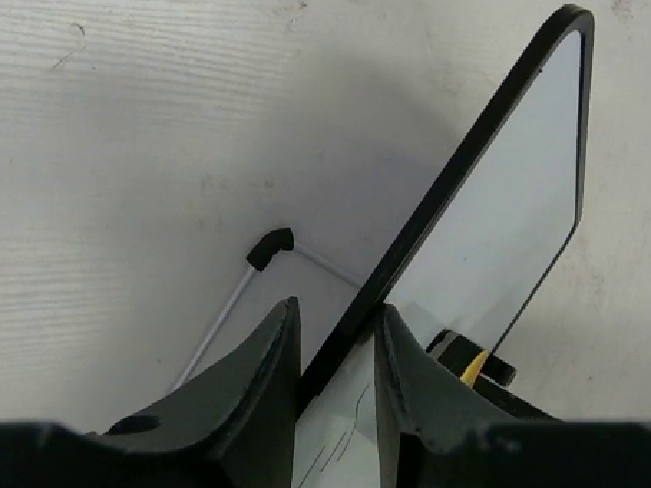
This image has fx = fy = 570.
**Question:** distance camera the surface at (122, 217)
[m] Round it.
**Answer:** The surface at (122, 217) sits about 0.26 m away.

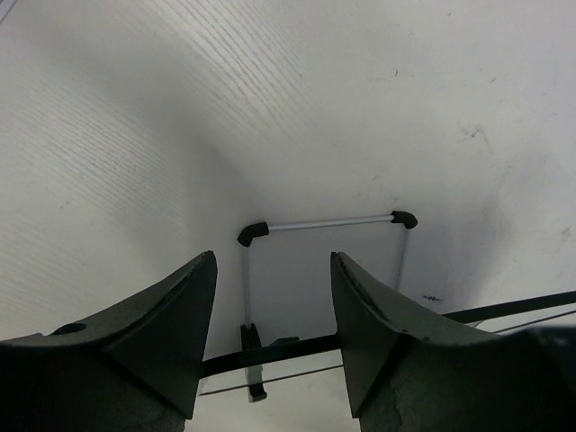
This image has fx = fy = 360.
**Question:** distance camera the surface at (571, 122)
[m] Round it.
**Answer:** The surface at (571, 122) sits about 0.32 m away.

